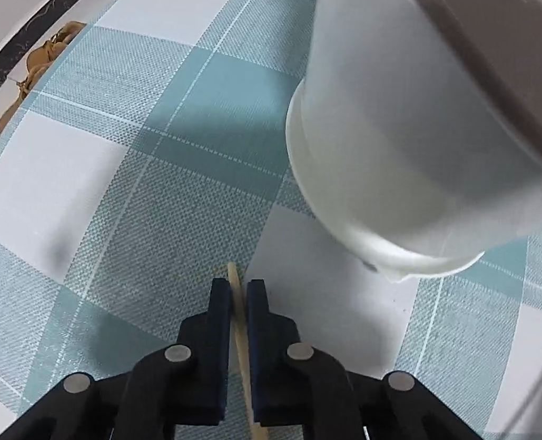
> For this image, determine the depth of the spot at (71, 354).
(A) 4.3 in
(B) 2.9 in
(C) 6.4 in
A
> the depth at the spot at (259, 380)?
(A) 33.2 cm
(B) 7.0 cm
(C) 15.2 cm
B
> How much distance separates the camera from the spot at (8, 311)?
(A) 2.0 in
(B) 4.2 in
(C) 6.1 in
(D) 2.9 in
B
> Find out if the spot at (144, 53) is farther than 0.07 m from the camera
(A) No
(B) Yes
B
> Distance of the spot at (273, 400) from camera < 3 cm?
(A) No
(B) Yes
A
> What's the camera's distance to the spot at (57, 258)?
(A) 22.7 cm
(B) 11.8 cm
B
